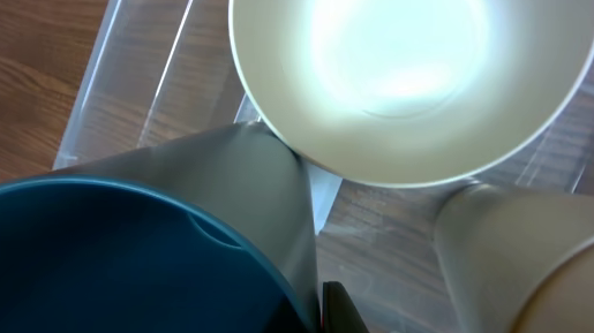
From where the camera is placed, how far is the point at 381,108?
9.37 inches

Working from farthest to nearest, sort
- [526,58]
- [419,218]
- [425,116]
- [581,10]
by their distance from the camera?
[419,218]
[425,116]
[526,58]
[581,10]

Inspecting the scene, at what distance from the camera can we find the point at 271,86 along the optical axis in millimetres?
199

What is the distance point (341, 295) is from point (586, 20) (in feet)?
0.569

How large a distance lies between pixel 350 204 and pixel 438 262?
0.073m

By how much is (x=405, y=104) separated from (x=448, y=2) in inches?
2.64

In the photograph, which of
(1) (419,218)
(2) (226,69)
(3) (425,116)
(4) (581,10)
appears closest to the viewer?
(4) (581,10)

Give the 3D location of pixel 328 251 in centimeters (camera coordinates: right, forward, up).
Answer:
(2.4, 28.0, -6.4)

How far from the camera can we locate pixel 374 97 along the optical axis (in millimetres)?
239

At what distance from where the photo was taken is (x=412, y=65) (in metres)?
0.235

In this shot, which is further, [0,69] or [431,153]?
[0,69]

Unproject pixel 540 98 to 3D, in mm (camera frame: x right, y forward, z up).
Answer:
(118, 175, 33)

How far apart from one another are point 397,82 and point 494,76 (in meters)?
0.057

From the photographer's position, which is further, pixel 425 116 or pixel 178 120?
pixel 178 120

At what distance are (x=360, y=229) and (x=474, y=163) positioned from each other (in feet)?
0.388

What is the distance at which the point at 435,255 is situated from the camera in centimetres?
26.2

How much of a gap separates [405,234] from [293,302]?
0.698 ft

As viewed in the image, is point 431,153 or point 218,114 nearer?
point 431,153

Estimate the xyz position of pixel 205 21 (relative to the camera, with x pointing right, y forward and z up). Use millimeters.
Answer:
(-72, 300, 116)

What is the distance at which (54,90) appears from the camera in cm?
33.5

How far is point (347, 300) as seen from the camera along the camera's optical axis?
8.0 centimetres

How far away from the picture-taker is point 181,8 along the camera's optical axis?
30.5 centimetres

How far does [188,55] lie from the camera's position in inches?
11.98
